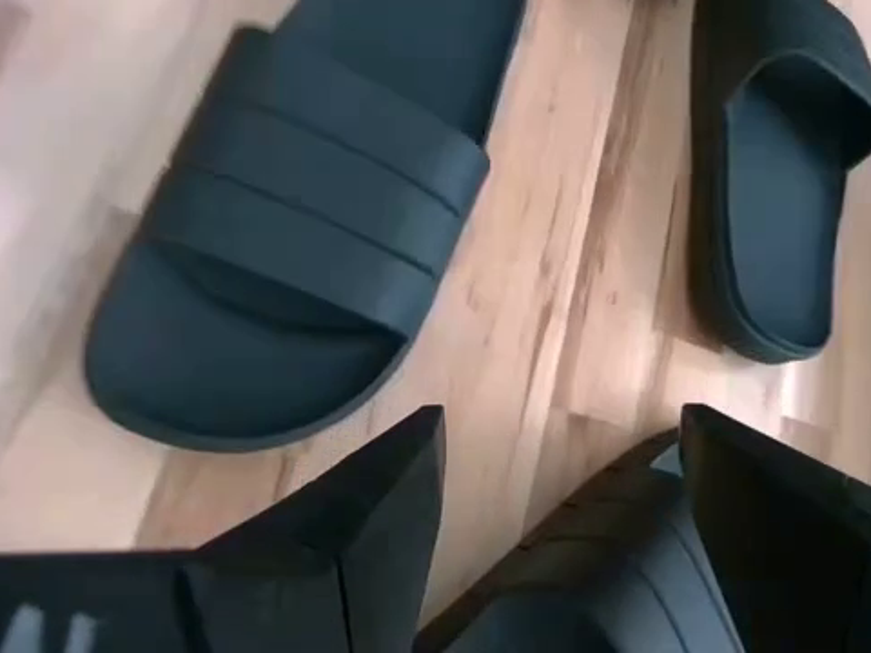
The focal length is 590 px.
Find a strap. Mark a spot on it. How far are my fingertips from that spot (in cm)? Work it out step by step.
Where the fingertips would meet: pixel (572, 428), depth ≈ 10.9 cm
Strap: pixel (211, 218), depth ≈ 16.3 cm
Forward = object depth - fingertip depth = 16.3 - 10.9 = 5.4 cm
Right of the fingertips ≈ -9.5 cm
Down from the fingertips ≈ -4.9 cm
Straight-line distance = √(forward² + right² + down²) = √(5.4² + (-9.5)² + (-4.9)²) = 12.0 cm
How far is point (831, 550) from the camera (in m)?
0.064
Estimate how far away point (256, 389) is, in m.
0.190
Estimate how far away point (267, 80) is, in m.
0.162
